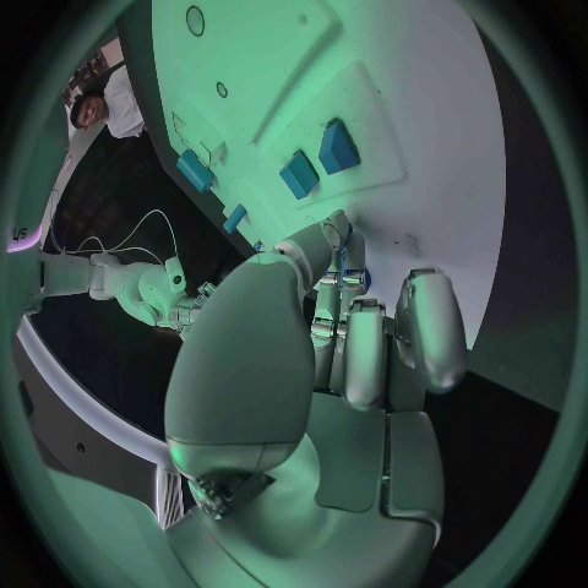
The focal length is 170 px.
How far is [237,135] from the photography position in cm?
13.2

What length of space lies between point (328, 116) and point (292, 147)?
38 mm

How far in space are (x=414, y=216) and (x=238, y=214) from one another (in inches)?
8.41

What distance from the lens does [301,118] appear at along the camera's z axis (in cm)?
7.8

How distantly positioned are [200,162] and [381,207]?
0.27 meters

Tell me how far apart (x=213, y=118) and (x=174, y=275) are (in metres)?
0.24

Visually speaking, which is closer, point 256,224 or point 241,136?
point 241,136

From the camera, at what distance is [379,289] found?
0.579ft

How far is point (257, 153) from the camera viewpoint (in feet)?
0.46

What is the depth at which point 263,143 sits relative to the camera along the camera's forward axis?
12.3 cm

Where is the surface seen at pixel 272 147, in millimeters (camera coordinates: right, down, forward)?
(-19, -92, 111)

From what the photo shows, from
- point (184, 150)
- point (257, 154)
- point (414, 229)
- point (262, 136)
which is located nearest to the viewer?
point (414, 229)

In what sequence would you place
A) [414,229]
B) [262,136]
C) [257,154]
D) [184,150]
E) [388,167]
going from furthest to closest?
[184,150] → [257,154] → [262,136] → [414,229] → [388,167]

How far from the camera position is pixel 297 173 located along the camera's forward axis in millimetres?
98

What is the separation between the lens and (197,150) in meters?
0.16

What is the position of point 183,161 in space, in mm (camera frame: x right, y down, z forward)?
(-180, -170, 197)

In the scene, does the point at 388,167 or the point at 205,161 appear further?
the point at 205,161

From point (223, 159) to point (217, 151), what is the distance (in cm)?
3.2

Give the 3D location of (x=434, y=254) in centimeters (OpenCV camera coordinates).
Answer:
(9.6, -2.3, 9.3)

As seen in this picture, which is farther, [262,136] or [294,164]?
[262,136]

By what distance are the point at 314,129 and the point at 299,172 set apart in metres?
0.03

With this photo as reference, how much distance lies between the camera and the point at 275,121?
0.317 feet

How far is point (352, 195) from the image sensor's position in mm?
108
